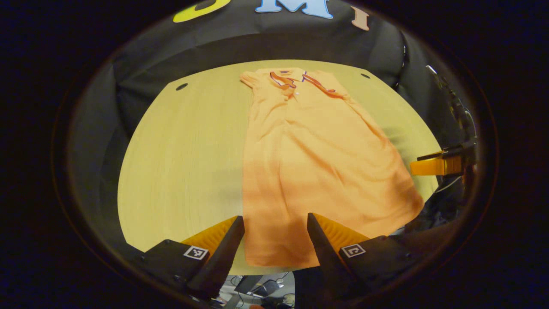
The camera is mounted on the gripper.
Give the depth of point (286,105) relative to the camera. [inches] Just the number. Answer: 11.3
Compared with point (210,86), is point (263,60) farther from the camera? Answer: yes
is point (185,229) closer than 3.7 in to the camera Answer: no
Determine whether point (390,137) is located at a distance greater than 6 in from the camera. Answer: yes
